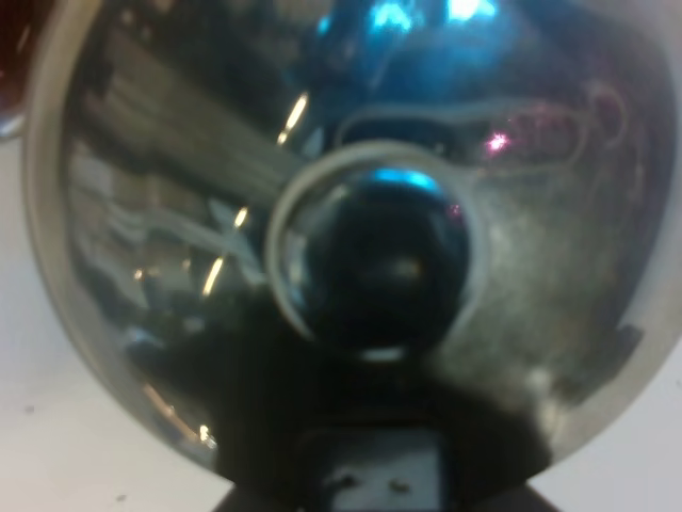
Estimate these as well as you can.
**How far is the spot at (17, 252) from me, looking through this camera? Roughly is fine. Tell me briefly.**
The spot at (17, 252) sits about 214mm away.

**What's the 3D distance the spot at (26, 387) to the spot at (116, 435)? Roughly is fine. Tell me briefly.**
About 62mm.

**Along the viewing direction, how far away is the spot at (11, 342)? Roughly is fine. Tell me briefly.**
Maybe 236mm.

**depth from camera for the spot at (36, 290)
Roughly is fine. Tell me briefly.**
It's 228mm away.

